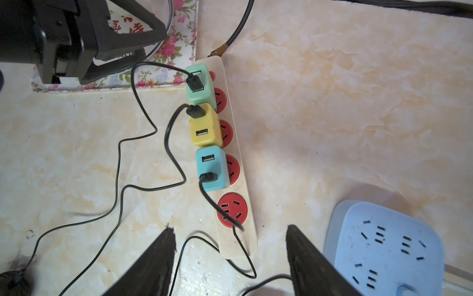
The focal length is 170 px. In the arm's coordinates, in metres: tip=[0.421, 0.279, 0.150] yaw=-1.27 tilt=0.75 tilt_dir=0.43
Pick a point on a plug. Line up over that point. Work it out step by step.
Plug: at (211, 159)
Spot straight below the gripper: (241, 214)
Gap right in the picture ≈ -0.027 m
Gap up in the picture ≈ 0.052 m
Picture right, in the arm's axes = (cos(yaw), sin(yaw)) = (cos(-1.27), sin(-1.27)) = (0.296, -0.955)
Picture up, in the arm's axes = (-sin(yaw), cos(yaw)) = (0.955, 0.296)
Move = gap right × picture right + gap up × picture up = -0.027 × (0.296, -0.955) + 0.052 × (0.955, 0.296) = (0.042, 0.041) m
New position = tip + move = (0.421, 0.279) + (0.042, 0.041) = (0.463, 0.320) m
Distance to move = √(0.042² + 0.041²) = 0.059 m
Lined up already (within 0.02 m)? 0.059 ≥ 0.02, so no
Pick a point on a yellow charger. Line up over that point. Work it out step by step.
Yellow charger: at (206, 133)
Spot straight below the gripper: (241, 214)
Gap right in the picture ≈ -0.032 m
Gap up in the picture ≈ 0.078 m
Picture right, in the arm's axes = (cos(yaw), sin(yaw)) = (cos(-1.27), sin(-1.27)) = (0.296, -0.955)
Picture up, in the arm's axes = (-sin(yaw), cos(yaw)) = (0.955, 0.296)
Move = gap right × picture right + gap up × picture up = -0.032 × (0.296, -0.955) + 0.078 × (0.955, 0.296) = (0.065, 0.054) m
New position = tip + move = (0.421, 0.279) + (0.065, 0.054) = (0.486, 0.333) m
Distance to move = √(0.065² + 0.054²) = 0.085 m
Lined up already (within 0.02 m)? 0.085 ≥ 0.02, so no
